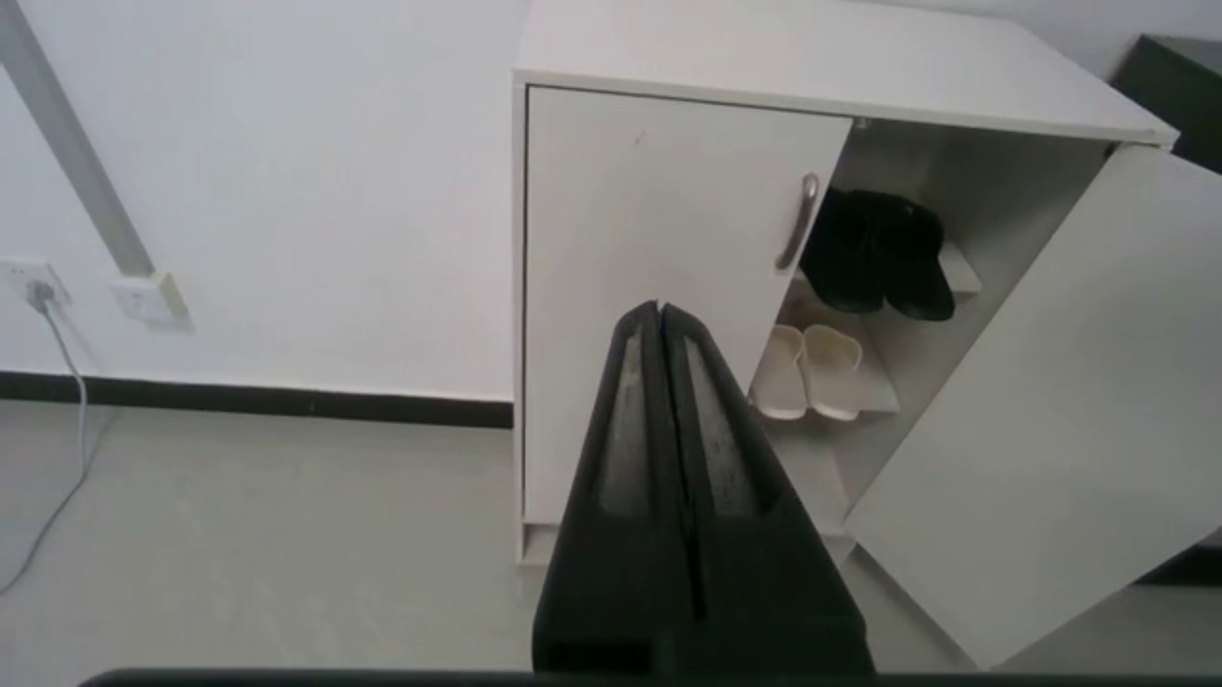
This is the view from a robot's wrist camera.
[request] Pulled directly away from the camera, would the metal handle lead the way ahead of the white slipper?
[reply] no
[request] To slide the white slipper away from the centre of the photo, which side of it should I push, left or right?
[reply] left
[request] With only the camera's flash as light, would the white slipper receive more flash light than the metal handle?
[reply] no
